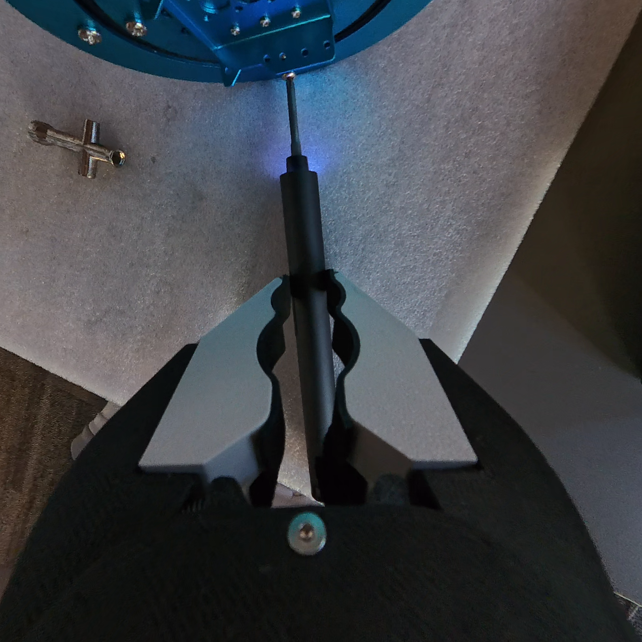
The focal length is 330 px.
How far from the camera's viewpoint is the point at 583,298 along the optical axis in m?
0.144

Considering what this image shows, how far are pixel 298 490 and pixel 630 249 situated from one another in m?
0.191

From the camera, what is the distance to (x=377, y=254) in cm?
15.0

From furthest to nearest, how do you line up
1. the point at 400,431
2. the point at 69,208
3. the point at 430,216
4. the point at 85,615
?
the point at 69,208 > the point at 430,216 > the point at 400,431 > the point at 85,615

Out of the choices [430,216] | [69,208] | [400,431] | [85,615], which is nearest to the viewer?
[85,615]

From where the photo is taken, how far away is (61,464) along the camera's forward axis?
3.756 ft

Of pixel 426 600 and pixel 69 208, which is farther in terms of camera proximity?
pixel 69 208

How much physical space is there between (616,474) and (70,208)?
0.983ft

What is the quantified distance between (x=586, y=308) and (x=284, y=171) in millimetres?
146

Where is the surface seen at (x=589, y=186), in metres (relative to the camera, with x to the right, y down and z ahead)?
(0.109, -0.056, 0.134)

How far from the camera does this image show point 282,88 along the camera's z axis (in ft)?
0.459

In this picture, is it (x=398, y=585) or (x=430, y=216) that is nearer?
(x=398, y=585)

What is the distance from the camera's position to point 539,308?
14.7 centimetres

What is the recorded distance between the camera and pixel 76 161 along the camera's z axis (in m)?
0.162

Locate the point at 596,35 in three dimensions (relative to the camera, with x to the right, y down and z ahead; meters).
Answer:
(0.104, -0.109, 0.121)

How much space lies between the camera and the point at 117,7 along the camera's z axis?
8.2 centimetres

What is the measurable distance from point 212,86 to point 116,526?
0.554 ft

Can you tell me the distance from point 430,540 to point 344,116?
0.495 feet

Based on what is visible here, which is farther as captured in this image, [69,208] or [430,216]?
[69,208]

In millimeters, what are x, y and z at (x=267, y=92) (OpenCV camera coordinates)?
(-24, -103, 141)

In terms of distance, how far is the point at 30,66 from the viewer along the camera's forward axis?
0.154 meters

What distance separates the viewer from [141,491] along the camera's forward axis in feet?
0.197

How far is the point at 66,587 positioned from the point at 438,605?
5.3cm
